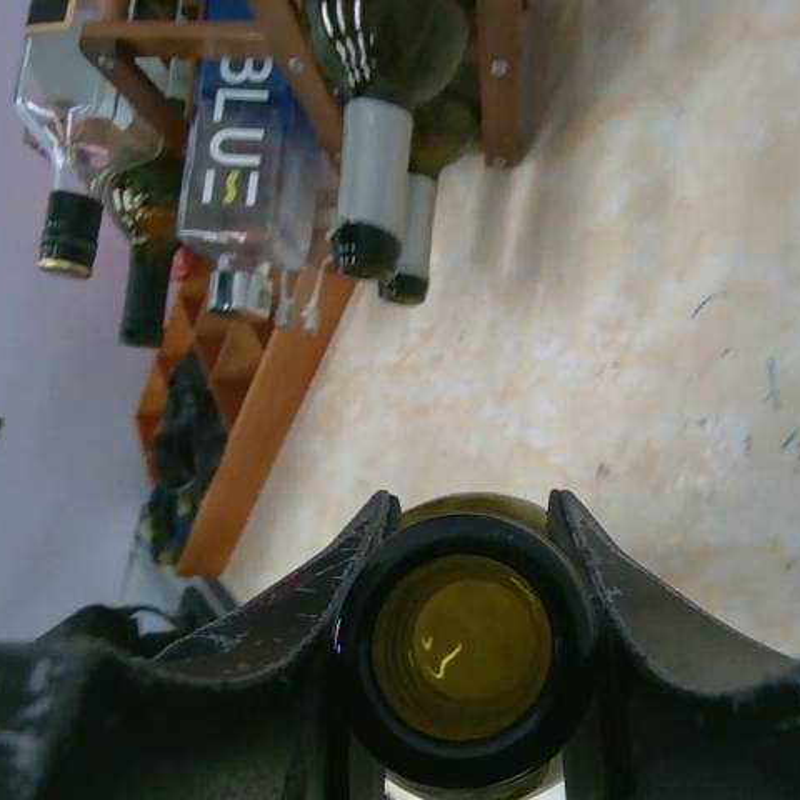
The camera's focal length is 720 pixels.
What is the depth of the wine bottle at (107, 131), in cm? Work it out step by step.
Real size ≈ 6.6 cm
Endpoints: (36, 142), (151, 125)
Size in pixels = sqrt((151 - 36)^2 + (142 - 125)^2) = 116 px
Depth = focal length * real size / size in pixels = 720 * 6.6 / 116 = 41.0 cm
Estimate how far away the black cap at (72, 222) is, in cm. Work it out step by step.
Real size ≈ 4.9 cm
Endpoints: (63, 274), (78, 194)
Size in pixels = sqrt((78 - 63)^2 + (274 - 194)^2) = 81 px
Depth = focal length * real size / size in pixels = 720 * 4.9 / 81 = 43.6 cm
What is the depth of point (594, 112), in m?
0.425
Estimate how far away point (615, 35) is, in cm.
42.0
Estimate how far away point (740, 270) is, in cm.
34.0
